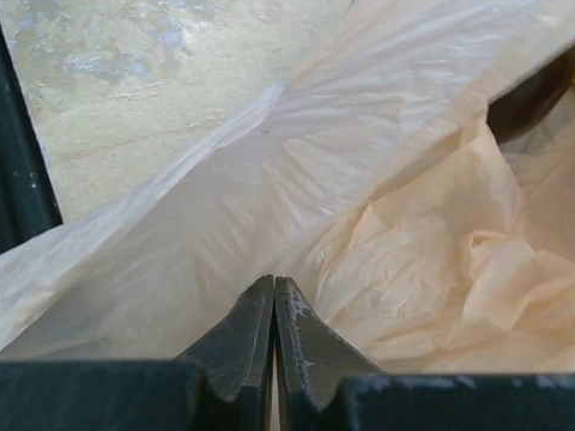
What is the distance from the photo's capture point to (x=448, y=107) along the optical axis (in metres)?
0.17

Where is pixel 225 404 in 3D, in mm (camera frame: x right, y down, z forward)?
(-5, 14, 40)

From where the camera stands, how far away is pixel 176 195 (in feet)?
0.58

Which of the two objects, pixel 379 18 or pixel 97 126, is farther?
pixel 97 126

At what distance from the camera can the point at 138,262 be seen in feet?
0.58

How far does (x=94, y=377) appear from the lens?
0.03m

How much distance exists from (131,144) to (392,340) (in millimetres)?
117

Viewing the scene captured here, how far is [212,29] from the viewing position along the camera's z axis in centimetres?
20.8

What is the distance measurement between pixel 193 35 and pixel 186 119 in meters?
0.04

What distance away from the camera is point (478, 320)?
0.535ft

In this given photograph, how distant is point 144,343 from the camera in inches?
6.78

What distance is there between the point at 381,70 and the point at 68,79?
4.83 inches

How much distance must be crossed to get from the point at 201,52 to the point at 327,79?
6.1 cm

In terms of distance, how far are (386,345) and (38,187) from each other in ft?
0.44

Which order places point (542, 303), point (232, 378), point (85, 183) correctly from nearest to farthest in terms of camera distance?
point (232, 378) < point (542, 303) < point (85, 183)

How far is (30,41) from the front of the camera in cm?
20.9

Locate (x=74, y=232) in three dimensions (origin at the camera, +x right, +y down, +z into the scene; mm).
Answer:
(-70, 6, 171)

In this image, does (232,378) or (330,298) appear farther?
(330,298)

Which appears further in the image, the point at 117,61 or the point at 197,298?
the point at 117,61

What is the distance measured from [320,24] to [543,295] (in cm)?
12.9

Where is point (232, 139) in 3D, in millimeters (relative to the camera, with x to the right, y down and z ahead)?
(-19, -26, 176)

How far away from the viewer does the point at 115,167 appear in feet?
0.63

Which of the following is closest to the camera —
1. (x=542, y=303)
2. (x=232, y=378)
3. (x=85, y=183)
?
(x=232, y=378)
